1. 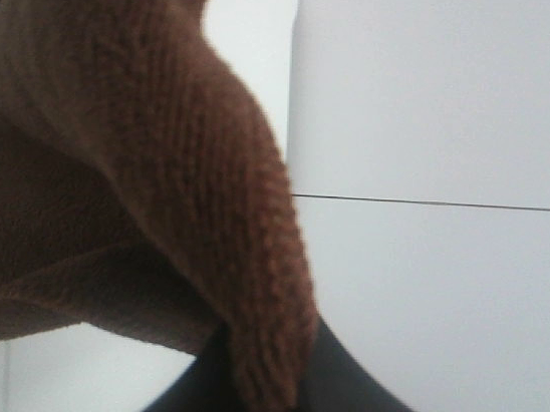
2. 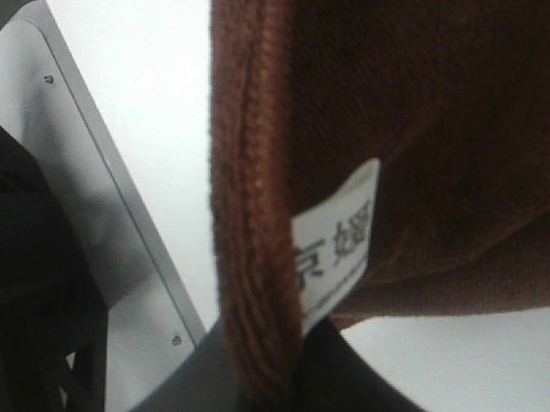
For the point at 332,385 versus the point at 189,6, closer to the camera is the point at 332,385.
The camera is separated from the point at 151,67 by 20.3cm.
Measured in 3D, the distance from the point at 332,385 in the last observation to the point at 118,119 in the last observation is 16.8cm.
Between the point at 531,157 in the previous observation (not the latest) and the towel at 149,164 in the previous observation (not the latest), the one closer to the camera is the towel at 149,164 in the previous observation (not the latest).
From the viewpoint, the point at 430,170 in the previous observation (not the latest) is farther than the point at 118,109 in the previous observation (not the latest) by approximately 63.4cm.
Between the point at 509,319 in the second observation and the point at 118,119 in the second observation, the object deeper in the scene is the point at 118,119 in the second observation.
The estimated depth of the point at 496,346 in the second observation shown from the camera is 17.5cm.
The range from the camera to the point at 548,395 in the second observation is 17.2cm.
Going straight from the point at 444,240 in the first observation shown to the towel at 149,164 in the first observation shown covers 68.7cm.
